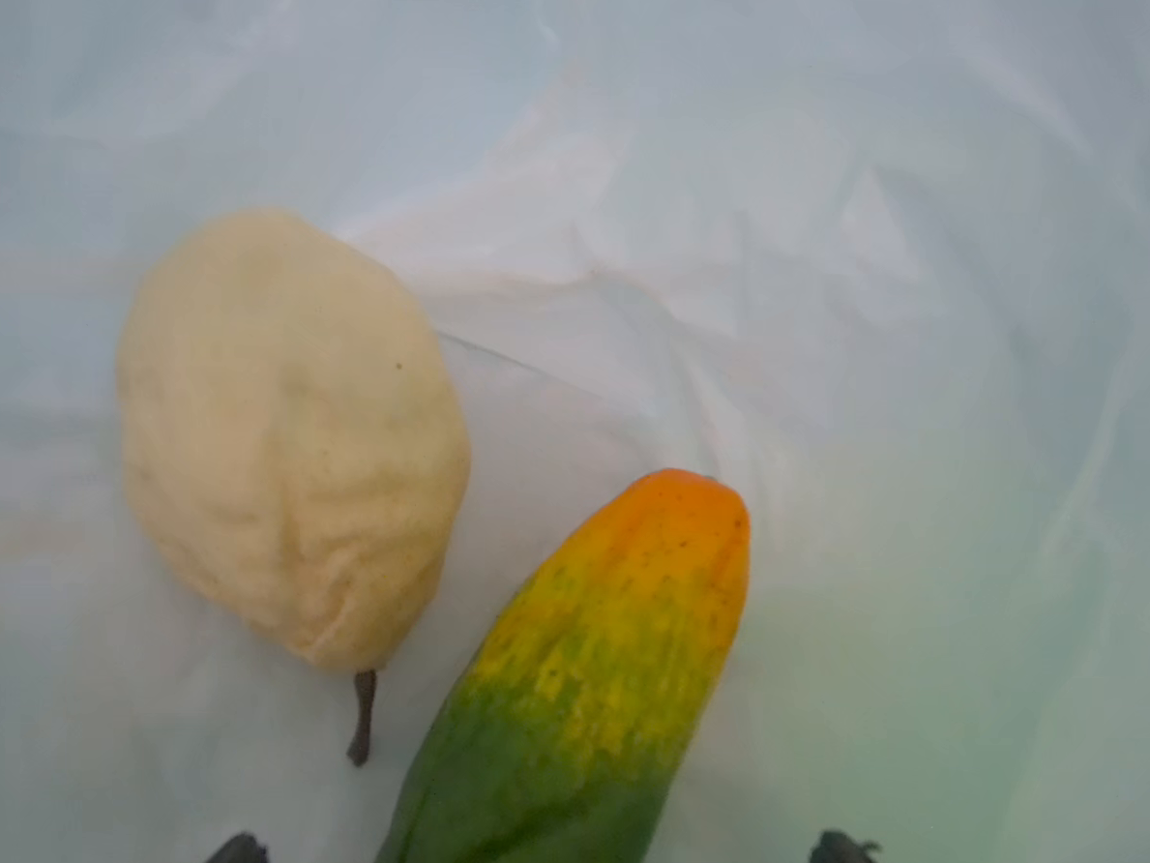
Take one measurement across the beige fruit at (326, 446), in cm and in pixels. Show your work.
Real span ≈ 6.6 cm
Edges: (185, 583), (437, 341)
Span in the image = √((437 − 185)² + (583 − 341)²) = 349 px
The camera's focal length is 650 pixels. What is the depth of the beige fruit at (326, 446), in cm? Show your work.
Distance from the camera = focal length × real span ÷ span in the image = 650 × 6.6 ÷ 349 = 12.3 cm
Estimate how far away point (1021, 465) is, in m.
0.218
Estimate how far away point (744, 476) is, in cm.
19.3
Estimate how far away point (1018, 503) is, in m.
0.209
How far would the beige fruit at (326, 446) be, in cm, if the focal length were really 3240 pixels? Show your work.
Distance from the camera = focal length × real span ÷ span in the image = 3240 × 6.6 ÷ 349 = 61.3 cm
